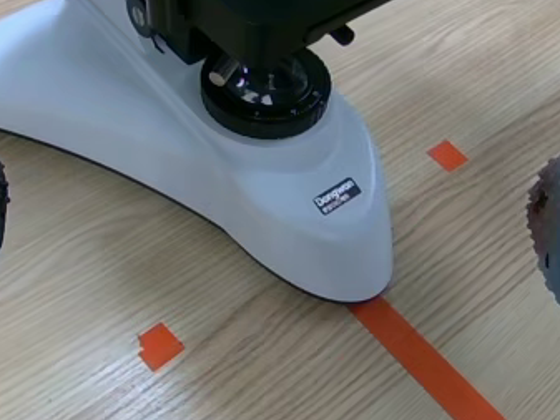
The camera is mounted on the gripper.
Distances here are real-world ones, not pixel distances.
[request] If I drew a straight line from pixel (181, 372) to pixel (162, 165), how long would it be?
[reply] 107 millimeters
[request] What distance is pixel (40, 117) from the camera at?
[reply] 358 millimeters
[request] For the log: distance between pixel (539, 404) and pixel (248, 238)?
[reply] 160 millimeters
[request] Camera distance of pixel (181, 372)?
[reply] 317 millimeters
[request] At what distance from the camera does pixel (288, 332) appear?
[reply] 336 millimeters
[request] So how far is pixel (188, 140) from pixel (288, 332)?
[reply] 110 millimeters
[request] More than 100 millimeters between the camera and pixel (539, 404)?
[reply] yes
